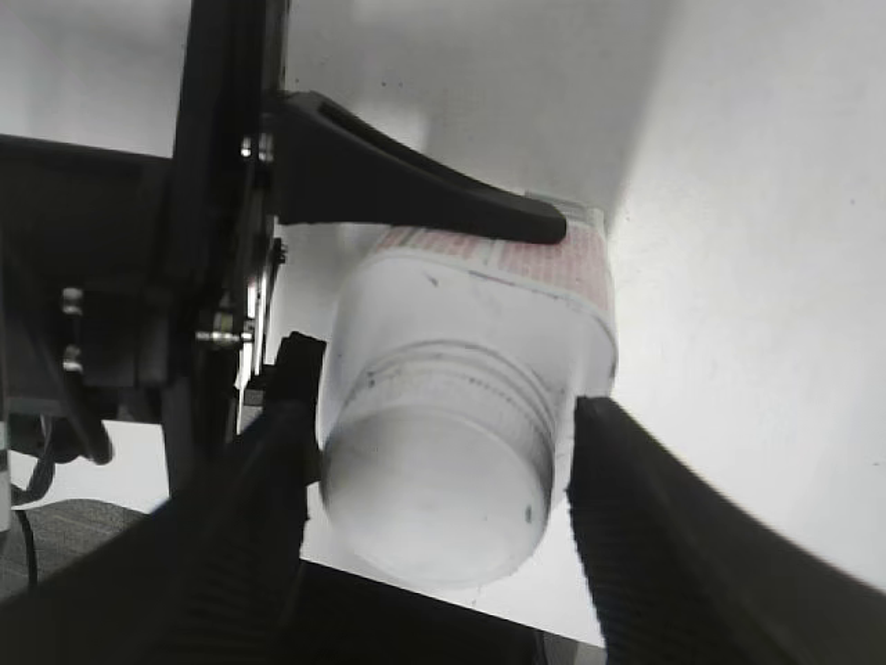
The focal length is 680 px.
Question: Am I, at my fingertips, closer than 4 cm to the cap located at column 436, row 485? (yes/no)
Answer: Yes

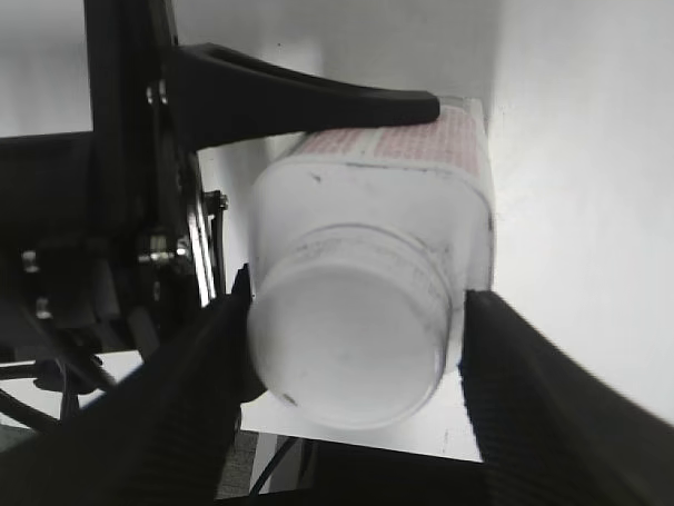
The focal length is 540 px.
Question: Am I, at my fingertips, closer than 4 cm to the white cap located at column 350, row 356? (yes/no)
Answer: Yes

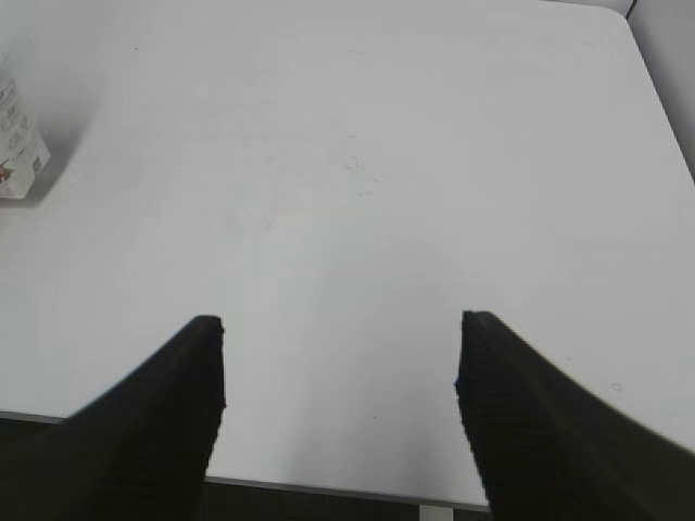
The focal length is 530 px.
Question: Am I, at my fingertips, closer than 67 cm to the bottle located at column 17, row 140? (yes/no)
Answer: Yes

